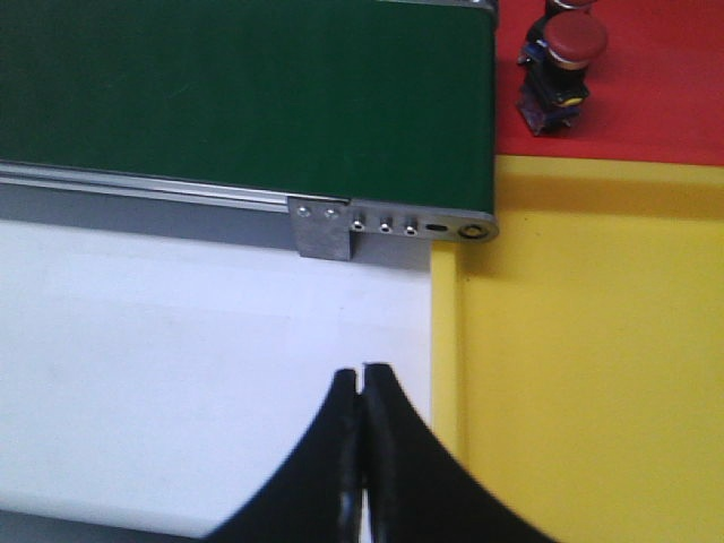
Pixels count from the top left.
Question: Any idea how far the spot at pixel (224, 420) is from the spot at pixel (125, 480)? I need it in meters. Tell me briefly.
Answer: distance from the spot at pixel (224, 420) to the spot at pixel (125, 480) is roughly 0.059 meters

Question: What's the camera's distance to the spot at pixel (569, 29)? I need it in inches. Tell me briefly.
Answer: From where the picture was taken, the spot at pixel (569, 29) is about 13.3 inches away.

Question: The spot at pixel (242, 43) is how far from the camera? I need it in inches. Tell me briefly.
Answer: The spot at pixel (242, 43) lies at roughly 13.4 inches from the camera.

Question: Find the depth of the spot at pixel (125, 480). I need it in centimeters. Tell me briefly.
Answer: The depth of the spot at pixel (125, 480) is 30.3 centimeters.

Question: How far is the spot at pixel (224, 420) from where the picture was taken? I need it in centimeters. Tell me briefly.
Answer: From the viewpoint of this photo, the spot at pixel (224, 420) is 31.6 centimeters away.

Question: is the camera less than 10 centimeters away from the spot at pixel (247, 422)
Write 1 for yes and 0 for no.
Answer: 0

